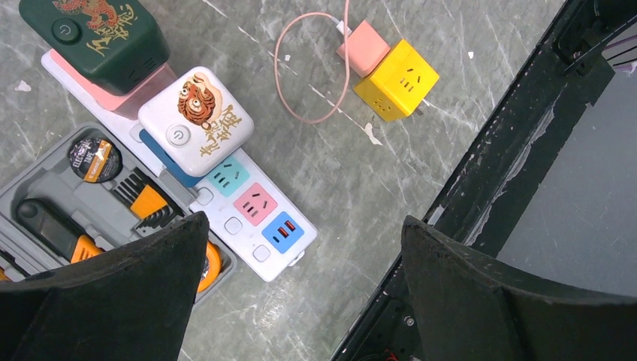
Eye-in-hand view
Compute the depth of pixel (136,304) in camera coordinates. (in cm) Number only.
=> 8.9
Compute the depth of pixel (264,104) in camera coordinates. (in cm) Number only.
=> 36.4
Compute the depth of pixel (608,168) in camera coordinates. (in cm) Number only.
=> 49.0
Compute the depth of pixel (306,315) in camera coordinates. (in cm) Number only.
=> 38.9
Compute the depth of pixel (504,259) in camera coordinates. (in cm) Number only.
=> 45.0
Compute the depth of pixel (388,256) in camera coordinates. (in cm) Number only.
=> 41.2
